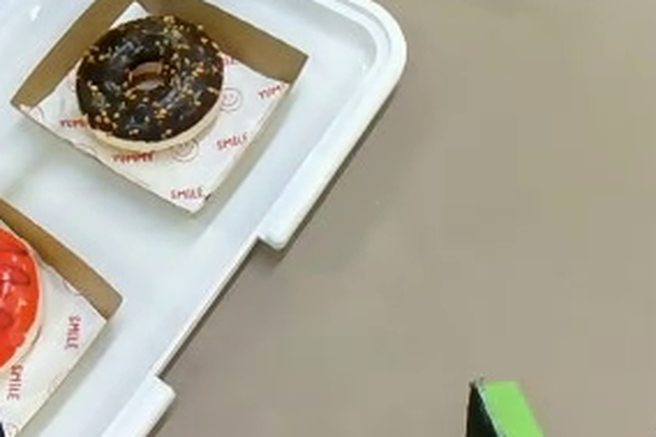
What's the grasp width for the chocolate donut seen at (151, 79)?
9.1 centimetres

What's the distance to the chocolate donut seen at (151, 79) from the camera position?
51.8 centimetres

